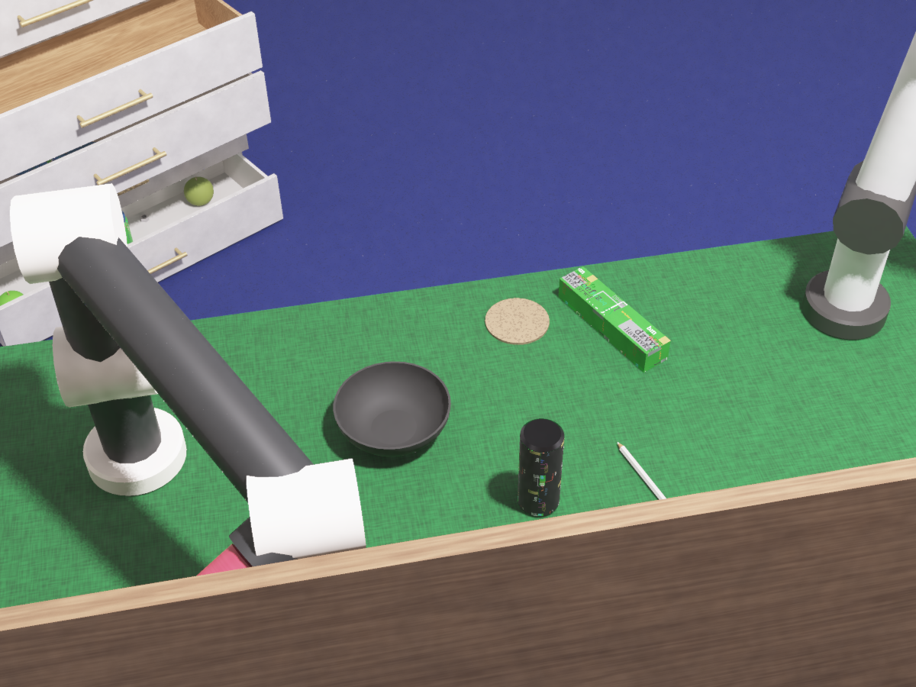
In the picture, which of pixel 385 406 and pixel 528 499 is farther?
pixel 385 406

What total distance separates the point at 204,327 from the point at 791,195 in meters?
1.78

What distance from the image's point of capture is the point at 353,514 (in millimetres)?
1178

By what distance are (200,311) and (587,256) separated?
2.984ft

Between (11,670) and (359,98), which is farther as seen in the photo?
(359,98)

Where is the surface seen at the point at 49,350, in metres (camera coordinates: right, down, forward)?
(-0.586, 0.010, 1.749)

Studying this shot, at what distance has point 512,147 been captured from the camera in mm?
3196

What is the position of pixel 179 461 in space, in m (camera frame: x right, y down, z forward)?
(-0.361, 0.153, 1.581)

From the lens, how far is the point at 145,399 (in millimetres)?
1511

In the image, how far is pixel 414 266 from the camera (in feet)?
9.43

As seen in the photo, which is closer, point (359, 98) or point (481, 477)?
point (481, 477)

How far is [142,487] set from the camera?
1.55 m

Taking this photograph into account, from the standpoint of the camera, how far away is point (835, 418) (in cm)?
164.0

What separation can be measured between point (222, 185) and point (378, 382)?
61.65 inches

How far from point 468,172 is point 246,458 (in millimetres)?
2009

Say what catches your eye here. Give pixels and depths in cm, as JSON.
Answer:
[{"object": "pencil", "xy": [641, 472], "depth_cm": 157.0}, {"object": "can", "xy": [540, 466], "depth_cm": 145.7}]

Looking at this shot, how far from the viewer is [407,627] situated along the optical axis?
3.292 feet

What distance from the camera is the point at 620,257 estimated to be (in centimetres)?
288.6
